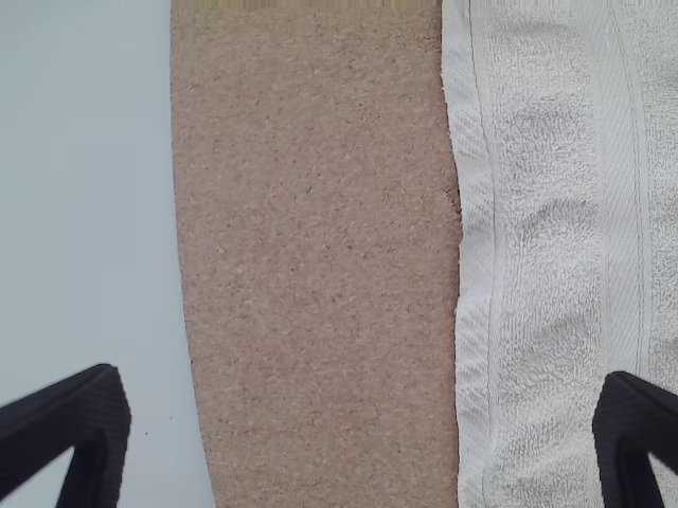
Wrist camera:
What is the direct line distance between the spot at column 51, row 336 and the hem located at column 477, row 316, in meters? Answer in JSON.
Answer:
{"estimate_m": 0.198}
Does the hem located at column 477, row 316 sit beyond the 0.12 meters mark from the camera? Answer in JSON.
Answer:
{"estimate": true}
Checking: how far is the spot at column 214, row 381 from my camera right now, in meters? Answer in JSON.
Answer:
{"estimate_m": 0.236}
Tell me the distance from the viewpoint to the spot at column 354, row 311. I need it in meters. Answer in JSON.
Answer:
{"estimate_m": 0.233}
Please tell me the depth of the spot at column 68, row 124 as seen from the camera. I need it in meters. Answer in JSON.
Answer:
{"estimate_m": 0.241}
The spot at column 523, row 173 is how far from the spot at column 214, row 381, in meters? Answer in JSON.
Answer:
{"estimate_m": 0.155}
camera to the spot at column 635, row 350 distance pls
I need it in meters. Answer in JSON.
Answer:
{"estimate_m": 0.227}
Camera distance of the spot at column 523, row 173, in meters? Answer in JSON.
Answer:
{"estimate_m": 0.229}
